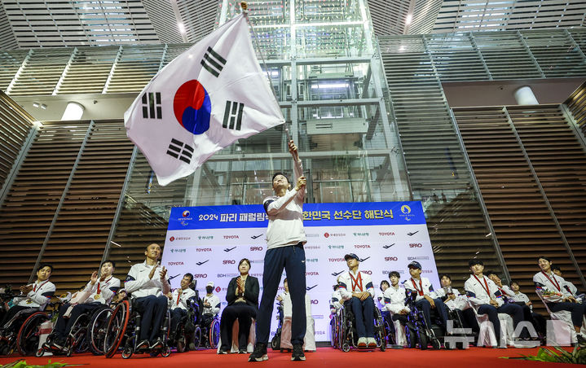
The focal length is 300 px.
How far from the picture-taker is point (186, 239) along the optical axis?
542cm

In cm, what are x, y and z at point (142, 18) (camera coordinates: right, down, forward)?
(-486, -534, 971)

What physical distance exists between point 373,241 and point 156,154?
12.9ft

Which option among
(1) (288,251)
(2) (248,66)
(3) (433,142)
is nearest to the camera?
(1) (288,251)

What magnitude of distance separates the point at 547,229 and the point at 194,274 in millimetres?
6704

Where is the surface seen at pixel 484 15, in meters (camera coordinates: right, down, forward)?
(6.33, -5.58, 9.95)

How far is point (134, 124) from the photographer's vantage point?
2.53 m

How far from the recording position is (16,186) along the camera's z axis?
22.1 feet

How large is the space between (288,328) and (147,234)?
3.64 meters

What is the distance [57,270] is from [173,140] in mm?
5175

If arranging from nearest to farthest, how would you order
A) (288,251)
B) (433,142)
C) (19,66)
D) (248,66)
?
(288,251) → (248,66) → (433,142) → (19,66)

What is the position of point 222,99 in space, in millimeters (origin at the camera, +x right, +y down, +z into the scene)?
(-612, -737, 2633)

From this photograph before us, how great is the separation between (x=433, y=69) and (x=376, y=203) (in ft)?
15.8

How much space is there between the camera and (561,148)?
6.75 meters

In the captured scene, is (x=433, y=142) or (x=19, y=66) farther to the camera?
(x=19, y=66)

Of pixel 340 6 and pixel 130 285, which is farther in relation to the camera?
pixel 340 6

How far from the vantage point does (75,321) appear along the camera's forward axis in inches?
134

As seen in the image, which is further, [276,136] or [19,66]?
[19,66]

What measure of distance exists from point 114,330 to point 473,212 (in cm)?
614

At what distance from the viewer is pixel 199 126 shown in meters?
2.59

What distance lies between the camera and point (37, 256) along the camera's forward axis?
5.95 meters

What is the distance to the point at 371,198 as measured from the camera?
581 centimetres

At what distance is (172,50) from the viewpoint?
8.84m
